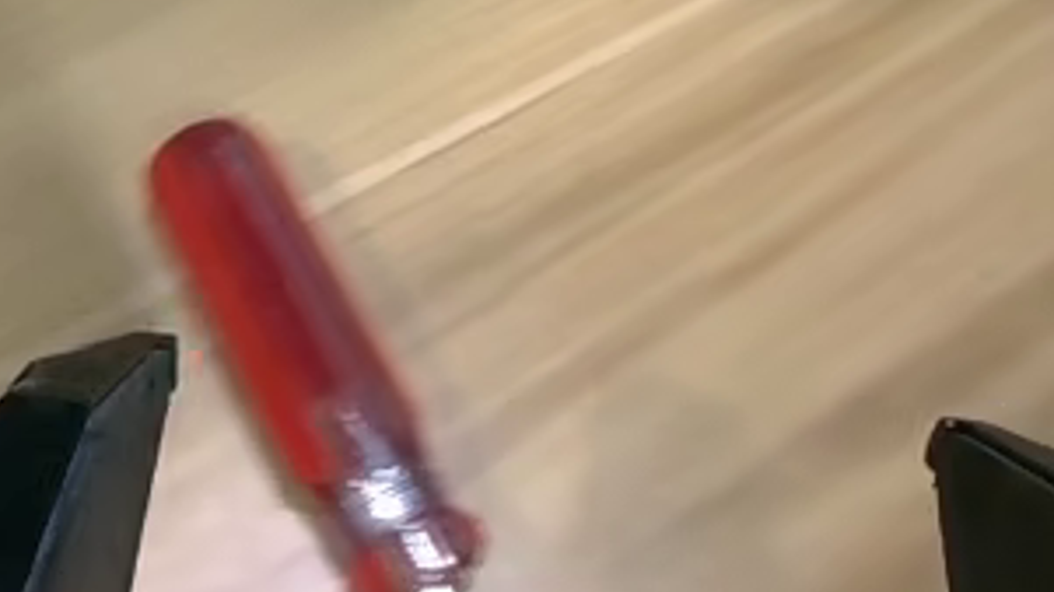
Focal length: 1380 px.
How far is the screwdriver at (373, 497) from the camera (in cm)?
22.0
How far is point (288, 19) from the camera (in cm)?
26.5
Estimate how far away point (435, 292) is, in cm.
24.5
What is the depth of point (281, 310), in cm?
22.2
